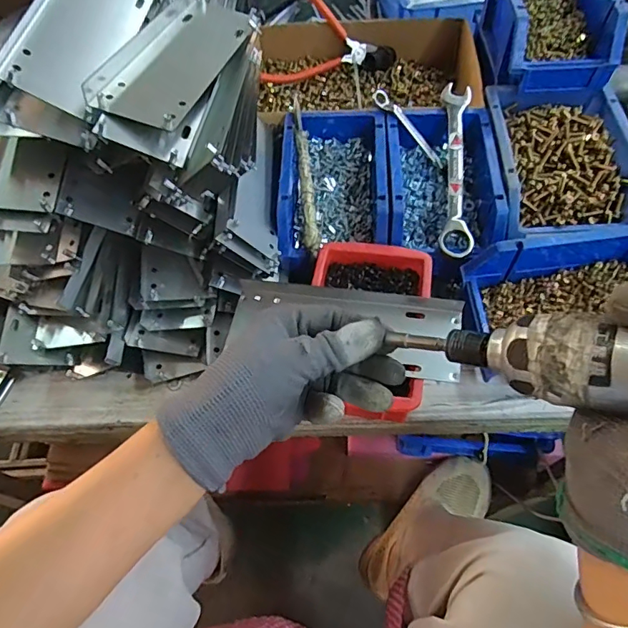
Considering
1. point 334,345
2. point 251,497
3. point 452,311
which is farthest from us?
point 251,497

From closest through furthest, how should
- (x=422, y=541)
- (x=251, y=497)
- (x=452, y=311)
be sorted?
(x=452, y=311)
(x=422, y=541)
(x=251, y=497)

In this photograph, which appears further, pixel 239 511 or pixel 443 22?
pixel 239 511

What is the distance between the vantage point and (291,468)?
730mm

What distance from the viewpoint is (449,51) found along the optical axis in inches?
23.16

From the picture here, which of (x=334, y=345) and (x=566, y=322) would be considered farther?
(x=334, y=345)

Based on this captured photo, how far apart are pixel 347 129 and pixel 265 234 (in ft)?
0.55

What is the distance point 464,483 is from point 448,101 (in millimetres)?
508

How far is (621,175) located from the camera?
42.9 centimetres

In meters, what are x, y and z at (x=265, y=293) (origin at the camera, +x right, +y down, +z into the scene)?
(-0.041, -0.017, 0.394)

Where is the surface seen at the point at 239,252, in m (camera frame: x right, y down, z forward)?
(-0.061, -0.051, 0.386)

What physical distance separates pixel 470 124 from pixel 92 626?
53.6 centimetres

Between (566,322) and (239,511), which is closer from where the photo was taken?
(566,322)

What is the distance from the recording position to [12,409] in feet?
1.33

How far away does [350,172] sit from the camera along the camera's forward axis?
492 mm

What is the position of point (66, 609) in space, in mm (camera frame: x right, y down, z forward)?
(-133, 159, 252)

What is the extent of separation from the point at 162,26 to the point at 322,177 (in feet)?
0.64

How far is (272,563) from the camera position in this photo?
3.278 feet

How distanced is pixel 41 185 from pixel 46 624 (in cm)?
29.6

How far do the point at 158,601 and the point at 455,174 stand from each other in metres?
0.44

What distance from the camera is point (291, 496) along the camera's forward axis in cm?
72.7

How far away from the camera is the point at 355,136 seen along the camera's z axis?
1.624 feet

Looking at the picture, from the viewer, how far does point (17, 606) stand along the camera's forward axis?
24.5 cm
